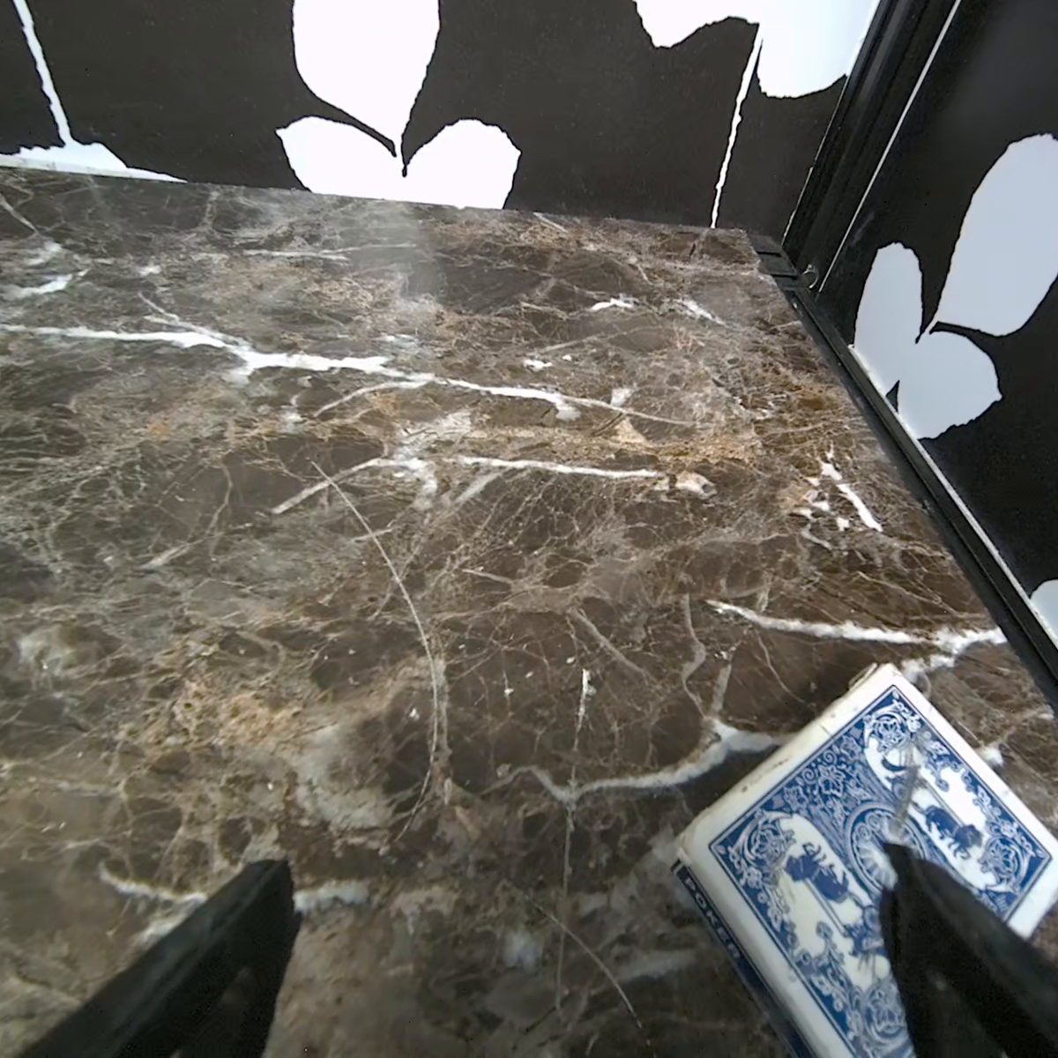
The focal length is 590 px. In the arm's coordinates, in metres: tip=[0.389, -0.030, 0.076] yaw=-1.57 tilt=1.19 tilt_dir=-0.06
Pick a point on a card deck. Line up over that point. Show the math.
Card deck: pixel (845, 779)
Going straight down, the gripper lands at: (547, 957)
Error right in the picture ≈ 0.079 m
Error up in the picture ≈ 0.039 m
Picture right, in the arm's axes = (cos(yaw), sin(yaw)) = (cos(-1.57), sin(-1.57)) = (0.001, -1.000)
Picture up, in the arm's axes = (-sin(yaw), cos(yaw)) = (1.000, 0.001)
Move = error right · picture right + error up · picture up = 0.079 · (0.001, -1.000) + 0.039 · (1.000, 0.001) = (0.039, -0.079) m
Goal = tip + move = (0.389, -0.030) + (0.039, -0.079) = (0.428, -0.109) m
Length of the move = √(0.039² + (-0.079)²) = 0.088 m
Already lined up (within 0.02 m)? 0.088 ≥ 0.02, so no
